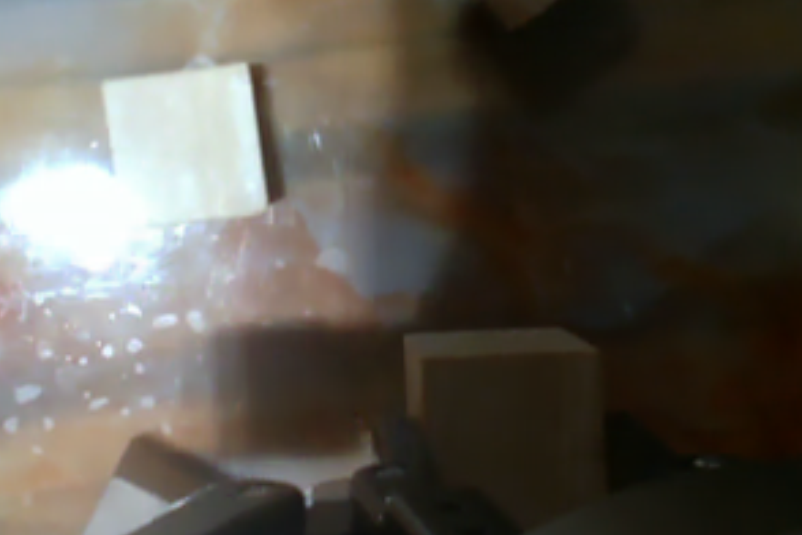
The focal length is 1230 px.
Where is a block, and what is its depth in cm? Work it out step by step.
Position in the image: (184, 116)
Opposite edges: (176, 74), (195, 220)
Size in the image = √((195 − 176)² + (220 − 74)²) = 147 px
Physical size ≈ 2.9 cm
Distance from the camera = focal length × physical size ÷ size in the image = 1230 × 2.9 ÷ 147 = 24.3 cm
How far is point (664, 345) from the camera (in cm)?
27.3
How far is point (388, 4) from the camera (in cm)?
27.1
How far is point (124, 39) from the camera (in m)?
0.269
